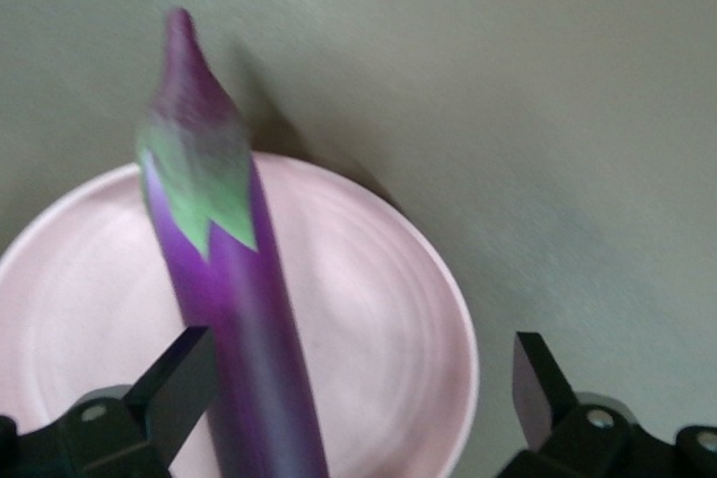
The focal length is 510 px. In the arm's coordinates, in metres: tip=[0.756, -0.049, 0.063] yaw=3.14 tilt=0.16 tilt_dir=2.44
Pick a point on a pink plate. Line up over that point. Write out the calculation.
Pink plate: at (380, 307)
Spot straight below the gripper: (356, 288)
Gap right in the image ≈ 0.010 m
Gap up in the image ≈ -0.010 m
Image right, in the arm's axes = (cos(yaw), sin(yaw)) = (cos(3.14), sin(3.14)) = (-1.000, 0.002)
Image up, in the arm's axes = (-sin(yaw), cos(yaw)) = (-0.002, -1.000)
Move = gap right × image right + gap up × image up = 0.010 × (-1.000, 0.002) + (-0.010) × (-0.002, -1.000) = (-0.010, 0.010) m
Target = tip + move = (0.756, -0.049) + (-0.010, 0.010) = (0.746, -0.039) m
Distance to move = √((-0.010)² + 0.010²) = 0.014 m
Lined up before moving (within 0.02 m)? 0.014 < 0.02, so yes
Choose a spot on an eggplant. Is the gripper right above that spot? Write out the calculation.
Eggplant: at (234, 307)
Spot straight below the gripper: (356, 288)
Gap right in the image ≈ -0.041 m
Gap up in the image ≈ 0.019 m, ignoring height (the point only appears below the landing spot because of the viewpoint)
Image right, in the arm's axes = (cos(yaw), sin(yaw)) = (cos(3.14), sin(3.14)) = (-1.000, 0.002)
Image up, in the arm's axes = (-sin(yaw), cos(yaw)) = (-0.002, -1.000)
Move = gap right × image right + gap up × image up = -0.041 × (-1.000, 0.002) + 0.019 × (-0.002, -1.000) = (0.041, -0.019) m
Target = tip + move = (0.756, -0.049) + (0.041, -0.019) = (0.797, -0.068) m
Distance to move = √(0.041² + (-0.019)²) = 0.045 m
Lined up (within 0.02 m)? 0.045 ≥ 0.02, so no
